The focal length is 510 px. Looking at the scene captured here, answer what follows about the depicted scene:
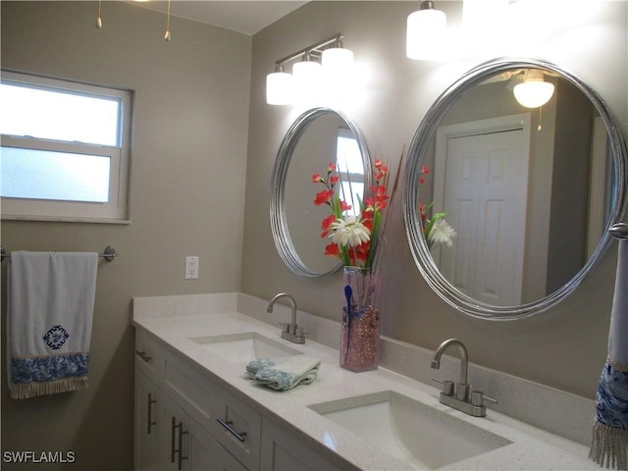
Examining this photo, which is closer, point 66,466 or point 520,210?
point 520,210

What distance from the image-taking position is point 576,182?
1.23 metres

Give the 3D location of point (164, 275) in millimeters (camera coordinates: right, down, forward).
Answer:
(-742, 197, 2541)

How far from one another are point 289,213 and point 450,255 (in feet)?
3.24

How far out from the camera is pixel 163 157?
98.9 inches

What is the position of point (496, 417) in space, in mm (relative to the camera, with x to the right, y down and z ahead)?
(480, 480, 1351)

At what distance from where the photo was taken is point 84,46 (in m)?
2.30

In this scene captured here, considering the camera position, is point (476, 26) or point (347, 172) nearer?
point (476, 26)

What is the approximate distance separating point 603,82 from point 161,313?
2081mm

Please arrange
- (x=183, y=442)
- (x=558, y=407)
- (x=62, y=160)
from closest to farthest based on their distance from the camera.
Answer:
(x=558, y=407), (x=183, y=442), (x=62, y=160)

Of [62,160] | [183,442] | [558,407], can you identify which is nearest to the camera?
[558,407]

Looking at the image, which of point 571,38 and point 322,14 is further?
point 322,14

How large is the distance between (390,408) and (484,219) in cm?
62

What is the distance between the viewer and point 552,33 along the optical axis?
4.24ft

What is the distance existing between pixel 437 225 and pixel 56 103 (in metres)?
1.80

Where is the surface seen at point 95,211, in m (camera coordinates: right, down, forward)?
(-1.02, -0.11, 2.39)

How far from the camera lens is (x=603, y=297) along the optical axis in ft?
3.84

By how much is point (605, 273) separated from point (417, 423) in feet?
2.12

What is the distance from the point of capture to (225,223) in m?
2.70

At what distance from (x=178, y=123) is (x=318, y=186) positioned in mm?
861

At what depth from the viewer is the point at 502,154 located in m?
1.40

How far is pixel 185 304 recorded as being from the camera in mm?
2586

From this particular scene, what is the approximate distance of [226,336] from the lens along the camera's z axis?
2.19 m
